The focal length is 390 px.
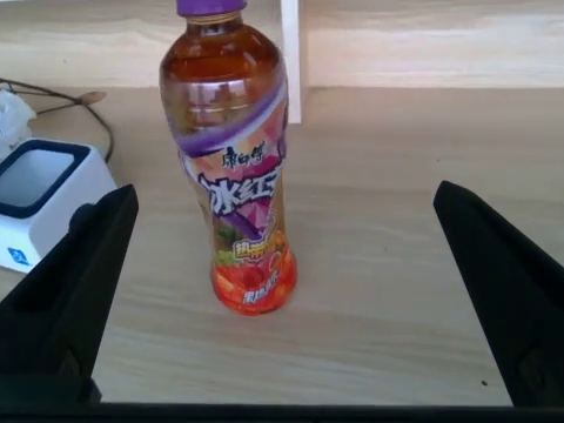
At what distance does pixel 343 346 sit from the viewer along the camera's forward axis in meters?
0.271

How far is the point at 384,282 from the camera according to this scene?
306mm

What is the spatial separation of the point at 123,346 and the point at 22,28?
0.577 metres

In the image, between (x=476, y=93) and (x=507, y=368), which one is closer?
(x=507, y=368)

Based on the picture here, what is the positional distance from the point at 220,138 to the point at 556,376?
0.470 ft

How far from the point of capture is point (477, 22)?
456mm

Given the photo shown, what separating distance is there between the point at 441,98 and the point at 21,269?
49.4 centimetres

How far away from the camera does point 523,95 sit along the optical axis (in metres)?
0.483

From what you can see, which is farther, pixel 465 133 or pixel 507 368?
pixel 465 133

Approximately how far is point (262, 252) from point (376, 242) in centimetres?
13.0

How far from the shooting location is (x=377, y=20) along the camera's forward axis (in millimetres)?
472

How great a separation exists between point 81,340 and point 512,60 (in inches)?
21.60

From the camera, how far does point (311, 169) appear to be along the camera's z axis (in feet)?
1.354

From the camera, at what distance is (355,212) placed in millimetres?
362

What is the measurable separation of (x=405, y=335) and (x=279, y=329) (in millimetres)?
88

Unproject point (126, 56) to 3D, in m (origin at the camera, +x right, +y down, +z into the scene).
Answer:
(-0.242, -0.240, 0.590)

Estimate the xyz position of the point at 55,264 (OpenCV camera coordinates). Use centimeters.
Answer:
(-4.8, 1.2, 8.1)

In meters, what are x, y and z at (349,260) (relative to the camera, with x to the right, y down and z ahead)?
(0.055, 0.040, 0.323)

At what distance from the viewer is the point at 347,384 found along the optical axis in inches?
9.95

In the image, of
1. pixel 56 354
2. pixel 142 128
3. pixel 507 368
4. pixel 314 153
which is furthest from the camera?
pixel 142 128

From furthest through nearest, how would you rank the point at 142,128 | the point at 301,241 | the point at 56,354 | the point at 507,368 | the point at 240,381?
the point at 142,128 > the point at 301,241 > the point at 240,381 > the point at 507,368 > the point at 56,354

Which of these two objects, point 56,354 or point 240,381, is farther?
point 240,381

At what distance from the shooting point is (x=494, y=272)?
96 millimetres
